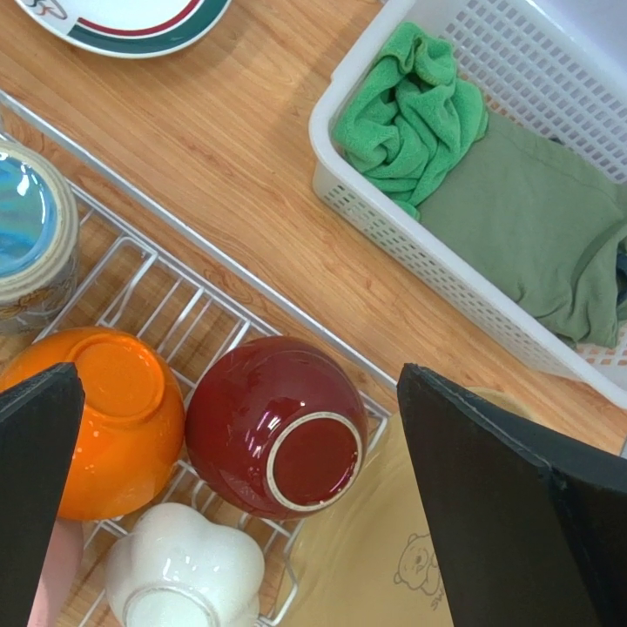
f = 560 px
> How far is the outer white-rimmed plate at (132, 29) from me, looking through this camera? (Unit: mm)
Approx. 456 millimeters.
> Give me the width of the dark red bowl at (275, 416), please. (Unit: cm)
Approx. 10.6 centimeters.
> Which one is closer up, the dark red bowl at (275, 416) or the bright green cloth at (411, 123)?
The dark red bowl.
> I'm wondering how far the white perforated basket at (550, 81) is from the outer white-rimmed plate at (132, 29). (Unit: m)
Approx. 0.374 meters.
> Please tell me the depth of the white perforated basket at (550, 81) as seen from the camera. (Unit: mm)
Approx. 507 millimeters.
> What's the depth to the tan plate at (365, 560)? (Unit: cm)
Approx. 34.1 centimeters.
